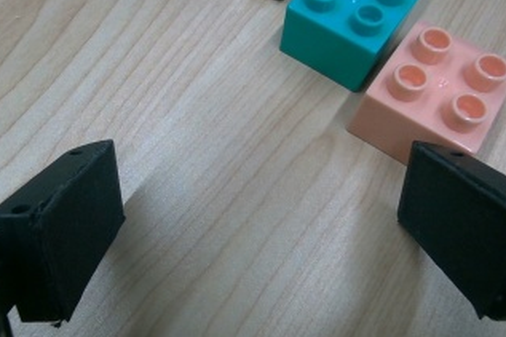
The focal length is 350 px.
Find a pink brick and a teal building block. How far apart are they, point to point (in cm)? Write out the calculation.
Pink brick: at (438, 90), depth ≈ 9.7 cm
Teal building block: at (343, 18), depth ≈ 10.7 cm
Gap across the image ≈ 3.4 cm
Depth gap = 10.7 − 9.7 = 1.0 cm
Straight-line distance = √(gap across the image² + depth gap²) = √(3.4² + 1.0²) = 3.5 cm
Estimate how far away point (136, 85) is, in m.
0.119
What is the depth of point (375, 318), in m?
0.091
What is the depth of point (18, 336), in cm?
8.7
